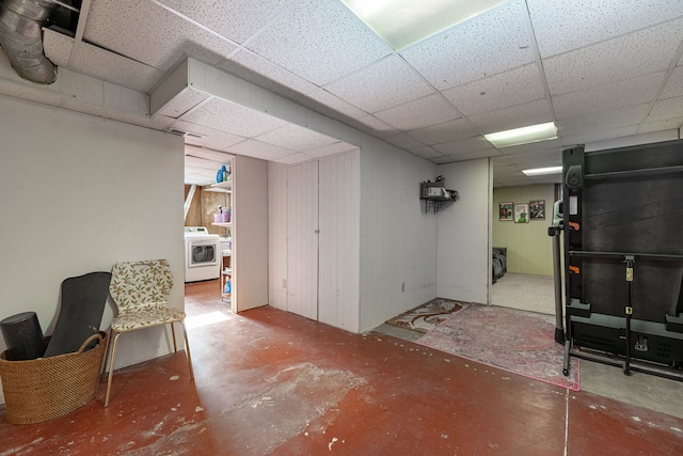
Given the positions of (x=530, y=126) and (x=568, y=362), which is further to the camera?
(x=530, y=126)

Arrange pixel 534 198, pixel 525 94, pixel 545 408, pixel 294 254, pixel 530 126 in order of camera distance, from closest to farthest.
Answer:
pixel 545 408 → pixel 525 94 → pixel 530 126 → pixel 294 254 → pixel 534 198

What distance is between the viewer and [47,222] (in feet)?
7.07

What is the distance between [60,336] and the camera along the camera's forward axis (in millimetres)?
2018

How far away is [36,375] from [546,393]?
3.57 m

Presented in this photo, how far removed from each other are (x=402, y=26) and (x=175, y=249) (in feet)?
8.97

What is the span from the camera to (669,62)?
1.89 metres

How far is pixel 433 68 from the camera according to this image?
1.97 metres

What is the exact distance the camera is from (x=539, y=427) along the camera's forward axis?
1.79 metres

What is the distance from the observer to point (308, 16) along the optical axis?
1.47 m

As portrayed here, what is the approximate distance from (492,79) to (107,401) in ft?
12.0

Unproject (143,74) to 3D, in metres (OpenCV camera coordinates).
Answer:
(-1.46, -1.13, 2.06)

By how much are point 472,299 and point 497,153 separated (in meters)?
2.37

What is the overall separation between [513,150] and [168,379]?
4968 mm

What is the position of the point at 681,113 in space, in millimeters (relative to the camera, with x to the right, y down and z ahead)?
(3374, -1133, 2775)

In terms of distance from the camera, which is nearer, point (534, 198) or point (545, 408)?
point (545, 408)

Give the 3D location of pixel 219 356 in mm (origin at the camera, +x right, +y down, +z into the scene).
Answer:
(-1219, 1277, 2789)

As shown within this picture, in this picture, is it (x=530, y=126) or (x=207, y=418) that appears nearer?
(x=207, y=418)

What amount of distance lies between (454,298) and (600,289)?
2.28 meters

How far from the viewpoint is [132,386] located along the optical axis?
224 cm

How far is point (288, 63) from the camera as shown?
6.25ft

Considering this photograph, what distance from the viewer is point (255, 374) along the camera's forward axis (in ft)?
8.02

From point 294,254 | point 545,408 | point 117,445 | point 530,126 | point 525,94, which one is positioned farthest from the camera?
point 294,254
